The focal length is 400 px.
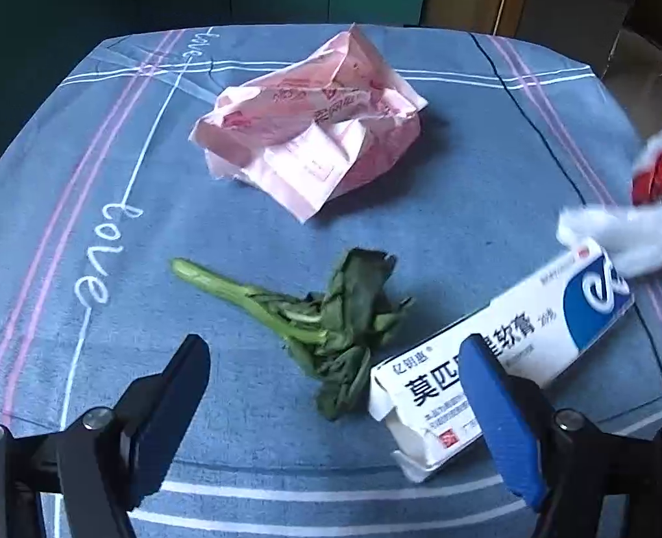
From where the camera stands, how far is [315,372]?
147 millimetres

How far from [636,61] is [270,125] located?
3.41 metres

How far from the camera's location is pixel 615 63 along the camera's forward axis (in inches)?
74.52

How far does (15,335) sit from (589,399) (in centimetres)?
27.5

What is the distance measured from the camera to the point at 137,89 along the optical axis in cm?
27.9

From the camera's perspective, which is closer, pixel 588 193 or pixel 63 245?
pixel 63 245

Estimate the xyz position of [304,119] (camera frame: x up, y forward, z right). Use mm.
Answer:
(77, 196, -14)

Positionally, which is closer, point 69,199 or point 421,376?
point 421,376

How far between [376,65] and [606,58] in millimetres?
2157

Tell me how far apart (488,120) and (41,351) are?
32.9 centimetres

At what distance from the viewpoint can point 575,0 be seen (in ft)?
4.19

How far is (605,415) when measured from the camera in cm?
14.6

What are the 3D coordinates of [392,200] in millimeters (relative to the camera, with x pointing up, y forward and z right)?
(37, 217, 34)

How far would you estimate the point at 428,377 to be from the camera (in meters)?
0.13

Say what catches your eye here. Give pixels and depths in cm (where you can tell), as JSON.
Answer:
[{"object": "white-and-blue ointment box", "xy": [504, 346]}, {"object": "table", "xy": [23, 274], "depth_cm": 16.9}]

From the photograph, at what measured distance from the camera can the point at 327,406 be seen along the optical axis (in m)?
0.14

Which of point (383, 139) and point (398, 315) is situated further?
point (383, 139)

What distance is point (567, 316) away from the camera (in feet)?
0.46
